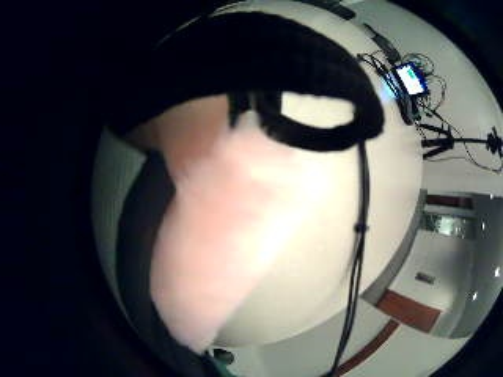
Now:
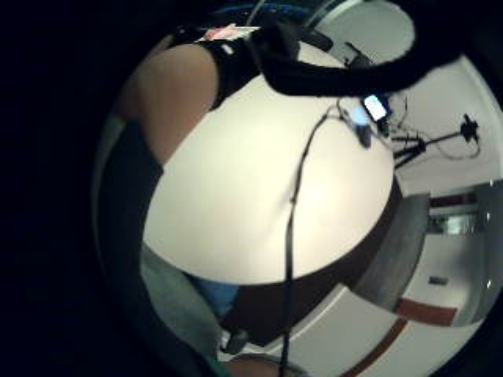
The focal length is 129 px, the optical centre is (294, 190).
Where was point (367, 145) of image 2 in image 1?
[407, 122]
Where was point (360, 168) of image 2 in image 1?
[401, 154]
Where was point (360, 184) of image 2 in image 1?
[400, 180]
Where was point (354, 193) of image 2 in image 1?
[393, 195]
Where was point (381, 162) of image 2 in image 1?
[415, 150]
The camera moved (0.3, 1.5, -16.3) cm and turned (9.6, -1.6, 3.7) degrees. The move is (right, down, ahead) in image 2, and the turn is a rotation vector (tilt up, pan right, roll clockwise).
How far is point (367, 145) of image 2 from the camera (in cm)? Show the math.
In image 1: (407, 122)
Lens distortion: too large to triangulate
Depth ≈ 35.6 cm
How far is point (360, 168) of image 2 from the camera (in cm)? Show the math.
In image 1: (401, 154)
Lens distortion: too large to triangulate
Depth ≈ 34.5 cm
